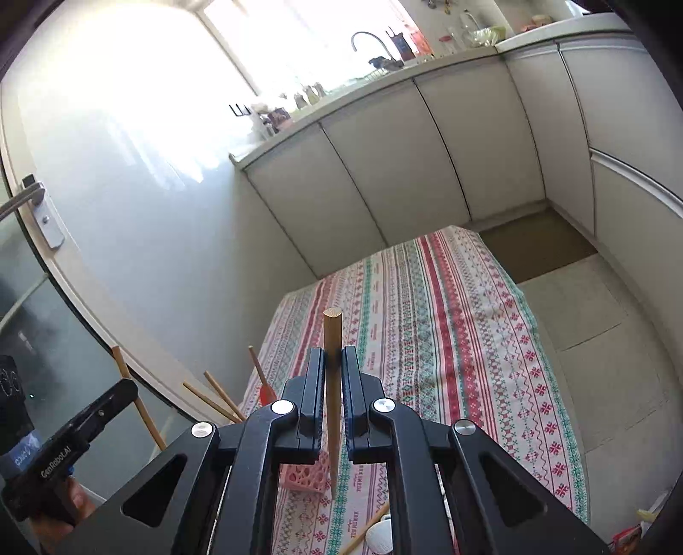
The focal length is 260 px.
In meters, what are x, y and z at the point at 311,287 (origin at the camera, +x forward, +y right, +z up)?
(0.776, -0.065, 0.003)

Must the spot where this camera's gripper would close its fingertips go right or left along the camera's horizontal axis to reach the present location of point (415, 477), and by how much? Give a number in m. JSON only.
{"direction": "right", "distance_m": 0.019}

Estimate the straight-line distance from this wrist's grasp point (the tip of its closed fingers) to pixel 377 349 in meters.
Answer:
0.360

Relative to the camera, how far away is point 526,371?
0.897ft

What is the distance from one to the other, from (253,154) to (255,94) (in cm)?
80.3

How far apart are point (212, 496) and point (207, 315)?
2.397ft

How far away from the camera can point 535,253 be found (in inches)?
30.63

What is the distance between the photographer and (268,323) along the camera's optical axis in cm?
92.8

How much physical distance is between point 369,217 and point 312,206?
251 millimetres

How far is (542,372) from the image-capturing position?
25.7 cm

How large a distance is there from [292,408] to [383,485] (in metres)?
0.302

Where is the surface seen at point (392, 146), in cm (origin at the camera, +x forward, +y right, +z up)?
(87.3, 22.2, 53.9)

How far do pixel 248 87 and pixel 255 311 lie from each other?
1478mm

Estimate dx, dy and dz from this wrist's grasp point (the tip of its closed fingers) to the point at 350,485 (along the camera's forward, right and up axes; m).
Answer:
(0.158, 0.022, -0.236)

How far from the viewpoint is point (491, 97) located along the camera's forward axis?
648mm

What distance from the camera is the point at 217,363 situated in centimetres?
67.5

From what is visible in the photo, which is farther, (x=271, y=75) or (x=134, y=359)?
(x=271, y=75)

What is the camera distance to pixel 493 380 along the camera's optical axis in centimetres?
29.7

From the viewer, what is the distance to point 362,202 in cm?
104.6

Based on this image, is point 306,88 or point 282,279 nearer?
point 282,279

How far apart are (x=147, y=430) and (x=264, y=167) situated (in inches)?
40.61

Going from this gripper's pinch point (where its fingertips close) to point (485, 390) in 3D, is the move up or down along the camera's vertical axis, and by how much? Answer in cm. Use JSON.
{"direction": "down", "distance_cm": 10.3}

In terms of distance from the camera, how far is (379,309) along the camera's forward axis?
1.804 ft

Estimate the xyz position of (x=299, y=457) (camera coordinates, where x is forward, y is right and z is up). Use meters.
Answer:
(0.067, -0.010, -0.051)

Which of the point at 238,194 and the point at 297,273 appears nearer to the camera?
the point at 238,194

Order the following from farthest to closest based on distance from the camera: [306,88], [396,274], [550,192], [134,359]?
[306,88], [550,192], [396,274], [134,359]

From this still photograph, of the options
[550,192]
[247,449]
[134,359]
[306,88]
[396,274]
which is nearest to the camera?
[247,449]
